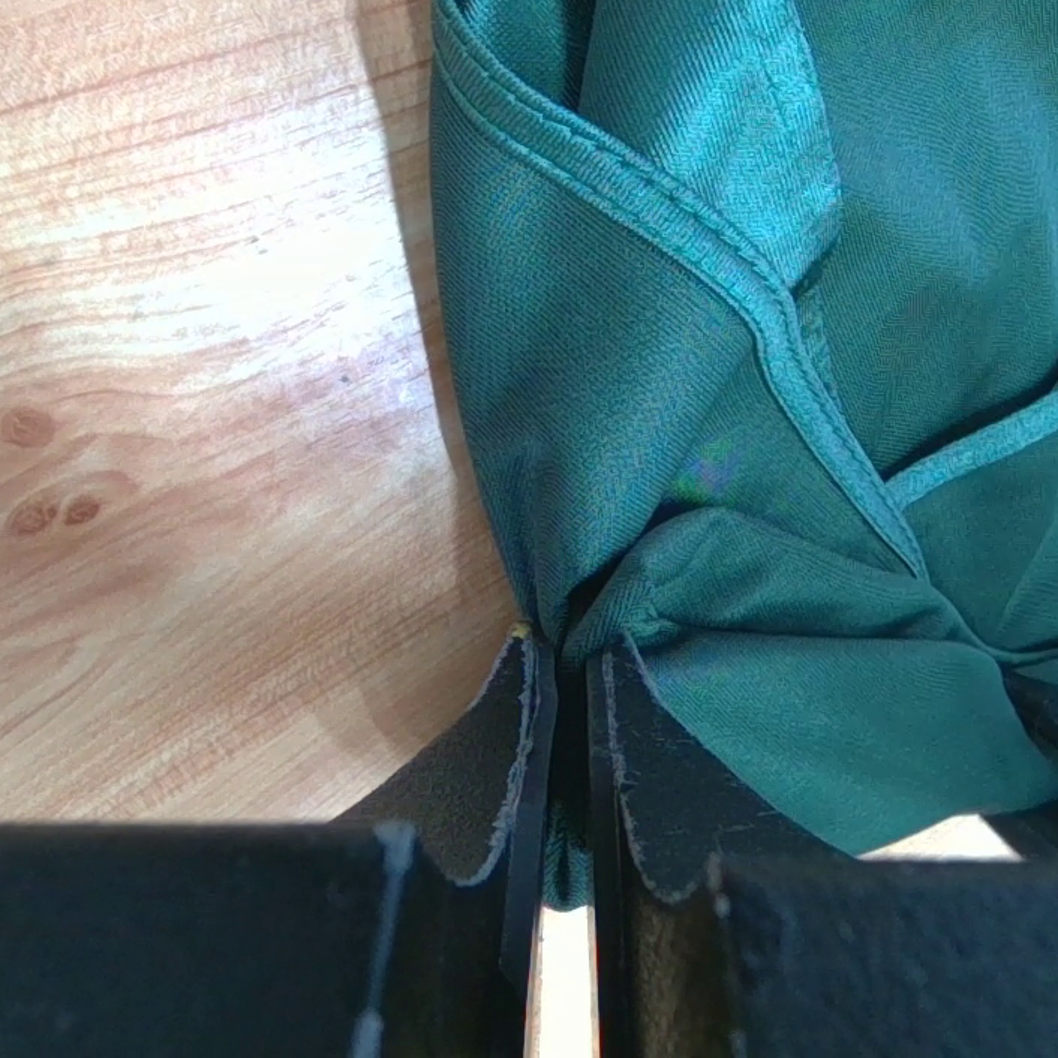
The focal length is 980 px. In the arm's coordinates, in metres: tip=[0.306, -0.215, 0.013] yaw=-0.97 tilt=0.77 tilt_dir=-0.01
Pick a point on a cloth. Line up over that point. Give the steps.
Cloth: pixel (905, 246)
Going straight down, the gripper lands at: (556, 640)
Gap right in the image ≈ 0.063 m
Gap up in the image ≈ 0.061 m
Image right, in the arm's axes = (cos(yaw), sin(yaw)) = (cos(-0.97), sin(-0.97)) = (0.565, -0.825)
Image up, in the arm's axes = (-sin(yaw), cos(yaw)) = (0.825, 0.565)
Move = gap right × image right + gap up × image up = 0.063 × (0.565, -0.825) + 0.061 × (0.825, 0.565) = (0.086, -0.018) m
Goal = tip + move = (0.306, -0.215) + (0.086, -0.018) = (0.392, -0.233) m
Length of the move = √(0.086² + (-0.018)²) = 0.088 m
Lined up already (within 0.02 m)? 0.088 ≥ 0.02, so no
